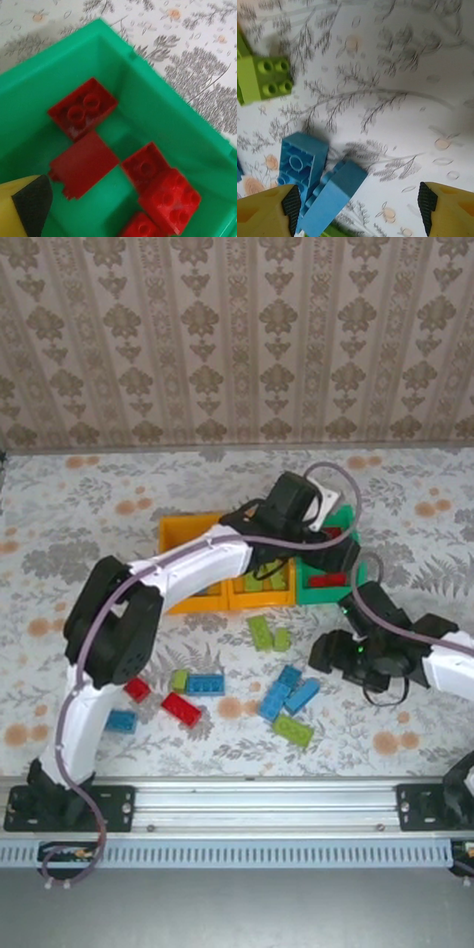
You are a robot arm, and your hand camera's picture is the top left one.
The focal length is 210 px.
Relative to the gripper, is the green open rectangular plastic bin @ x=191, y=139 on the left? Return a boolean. false
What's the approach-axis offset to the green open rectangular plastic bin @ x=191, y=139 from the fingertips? 4.8 cm in the pointing direction.
